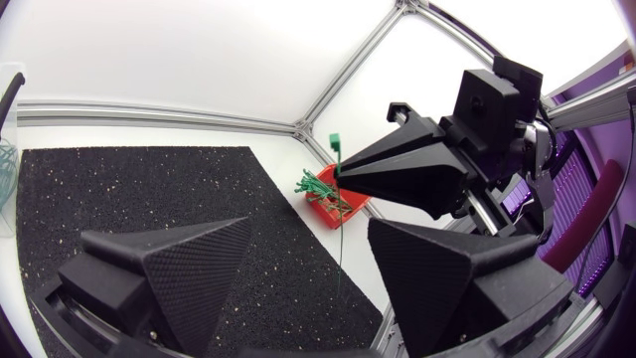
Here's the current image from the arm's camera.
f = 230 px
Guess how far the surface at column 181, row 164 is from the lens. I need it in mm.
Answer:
Depth: 415 millimetres.
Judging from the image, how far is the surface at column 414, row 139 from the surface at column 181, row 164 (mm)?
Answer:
That's roughly 434 millimetres.
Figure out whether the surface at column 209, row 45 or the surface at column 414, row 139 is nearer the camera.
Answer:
Looks like the surface at column 414, row 139.
